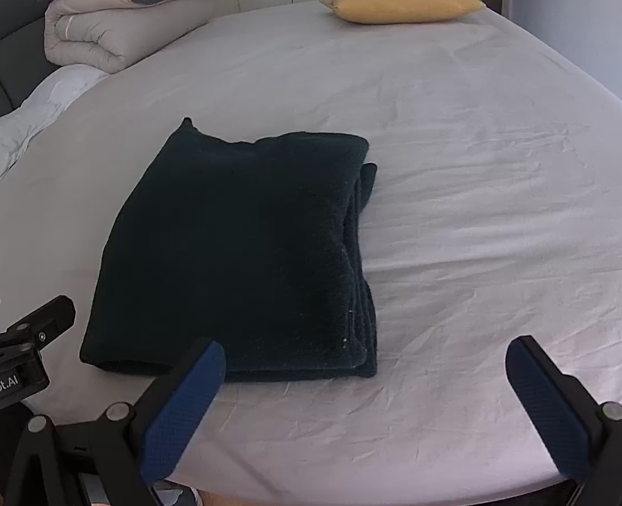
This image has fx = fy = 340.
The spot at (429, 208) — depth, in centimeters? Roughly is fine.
Approx. 27 centimeters
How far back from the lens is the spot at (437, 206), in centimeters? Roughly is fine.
Approx. 27 centimeters
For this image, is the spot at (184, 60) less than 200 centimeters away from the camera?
Yes
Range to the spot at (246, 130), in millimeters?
Approx. 443 millimeters
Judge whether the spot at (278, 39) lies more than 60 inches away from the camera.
No
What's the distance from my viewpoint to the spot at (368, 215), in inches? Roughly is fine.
Approx. 11 inches
